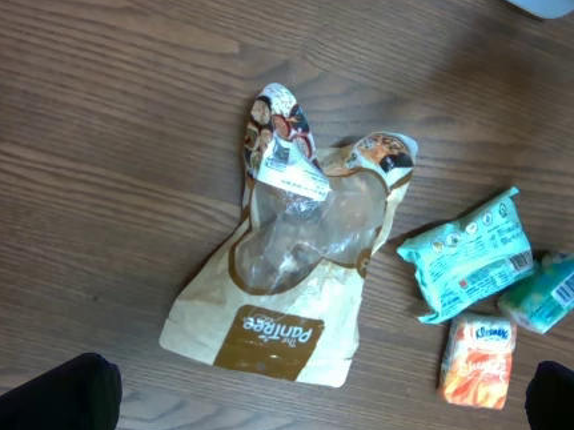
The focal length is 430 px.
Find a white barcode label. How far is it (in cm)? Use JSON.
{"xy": [521, 260], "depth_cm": 36.2}
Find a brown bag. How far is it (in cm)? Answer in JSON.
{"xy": [267, 308], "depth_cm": 31.3}
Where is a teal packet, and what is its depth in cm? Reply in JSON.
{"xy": [470, 254], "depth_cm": 35.2}
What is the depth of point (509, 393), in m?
0.40
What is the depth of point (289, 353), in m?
0.33
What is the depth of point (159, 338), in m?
0.34
